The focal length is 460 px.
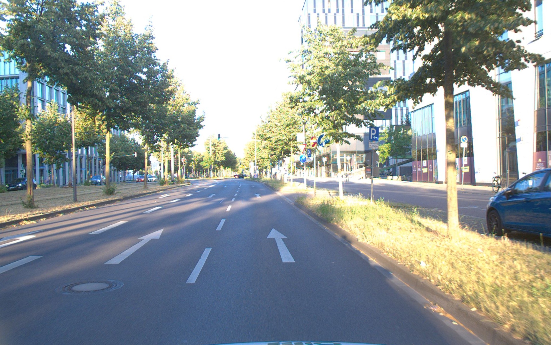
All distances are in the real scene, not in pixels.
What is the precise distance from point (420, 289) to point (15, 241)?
9.07 meters

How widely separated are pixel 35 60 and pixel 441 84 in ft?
48.2

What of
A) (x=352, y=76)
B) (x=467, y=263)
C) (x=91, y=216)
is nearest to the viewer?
(x=467, y=263)

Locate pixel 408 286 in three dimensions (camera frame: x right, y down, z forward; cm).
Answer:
(172, 150, 622)

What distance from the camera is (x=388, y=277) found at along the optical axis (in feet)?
22.2

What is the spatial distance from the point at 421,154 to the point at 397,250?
3887 centimetres

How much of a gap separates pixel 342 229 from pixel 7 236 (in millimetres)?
8282

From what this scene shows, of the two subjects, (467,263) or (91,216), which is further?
(91,216)

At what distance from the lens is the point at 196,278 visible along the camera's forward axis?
679 centimetres

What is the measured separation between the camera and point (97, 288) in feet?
20.2

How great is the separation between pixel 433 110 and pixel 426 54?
32.3 metres

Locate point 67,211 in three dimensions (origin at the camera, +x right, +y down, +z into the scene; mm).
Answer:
(-7994, 1499, 17424)

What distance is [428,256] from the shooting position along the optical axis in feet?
23.3

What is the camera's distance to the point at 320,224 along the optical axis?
545 inches

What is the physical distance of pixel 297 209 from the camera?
19.3 meters

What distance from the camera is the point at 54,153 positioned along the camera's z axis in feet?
158

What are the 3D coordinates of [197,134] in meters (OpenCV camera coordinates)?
(-8.39, -3.35, 46.87)

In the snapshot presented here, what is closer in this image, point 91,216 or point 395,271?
point 395,271

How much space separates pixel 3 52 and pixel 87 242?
10.3 meters

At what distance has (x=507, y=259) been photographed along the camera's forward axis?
6687 mm

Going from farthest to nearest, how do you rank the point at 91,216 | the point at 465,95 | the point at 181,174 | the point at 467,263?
the point at 181,174 → the point at 465,95 → the point at 91,216 → the point at 467,263

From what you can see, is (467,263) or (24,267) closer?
(467,263)

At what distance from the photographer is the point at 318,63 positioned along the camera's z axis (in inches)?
702
